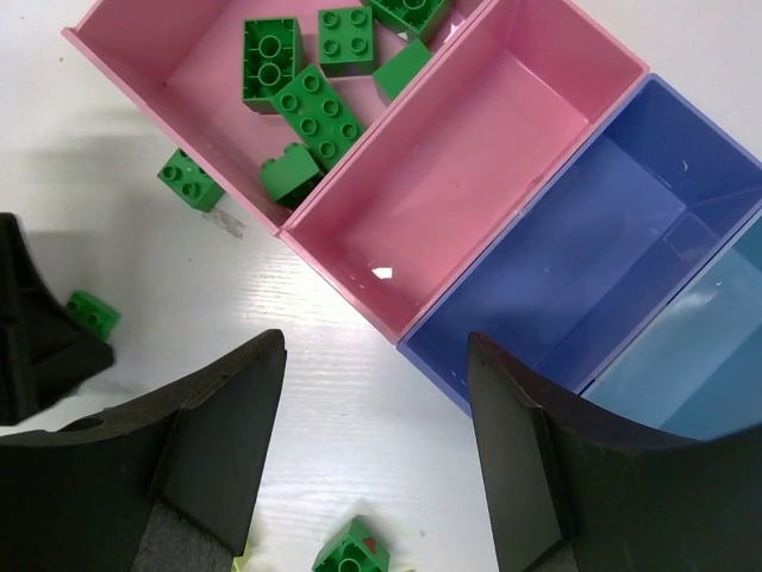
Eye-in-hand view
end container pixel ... (x=197, y=72)
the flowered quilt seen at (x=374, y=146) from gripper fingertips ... not in the image
